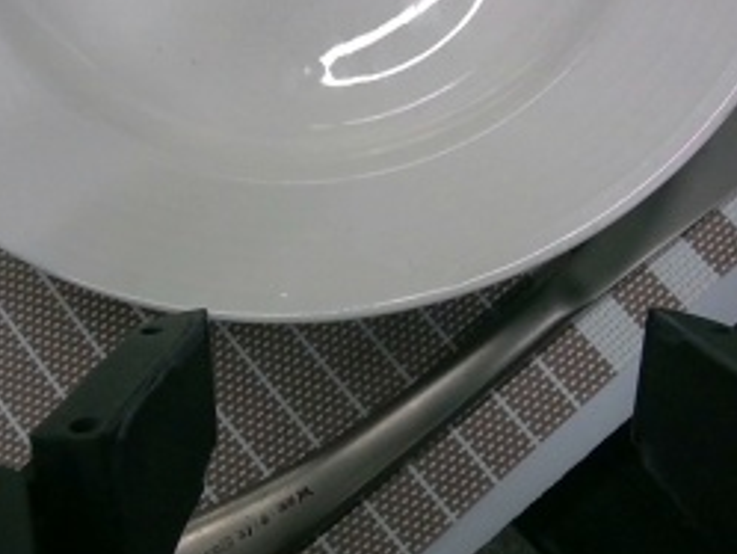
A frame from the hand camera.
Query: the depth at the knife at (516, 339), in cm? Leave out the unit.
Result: 14.7
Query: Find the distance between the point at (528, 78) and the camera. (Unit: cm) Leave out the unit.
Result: 14.0
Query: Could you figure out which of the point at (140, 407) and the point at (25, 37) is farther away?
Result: point at (25, 37)
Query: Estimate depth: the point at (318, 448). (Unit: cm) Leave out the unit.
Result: 14.3
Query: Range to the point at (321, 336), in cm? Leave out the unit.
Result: 14.9
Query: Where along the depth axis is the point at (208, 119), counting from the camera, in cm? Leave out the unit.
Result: 14.4
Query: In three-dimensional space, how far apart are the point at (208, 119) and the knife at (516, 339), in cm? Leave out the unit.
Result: 8.5
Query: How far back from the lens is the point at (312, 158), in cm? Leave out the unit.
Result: 13.9
